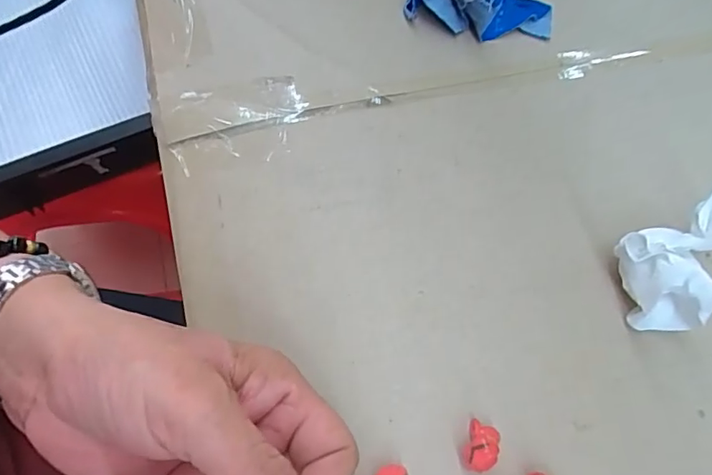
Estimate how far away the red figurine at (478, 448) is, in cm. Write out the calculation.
Endpoints: (477, 418), (477, 472)
True size ≈ 2.4 cm
Size in the image = 472 − 418 = 54 px
Focal length ≈ 520 px
Depth = focal length × true size / size in the image = 520 × 2.4 / 54 = 23.1 cm
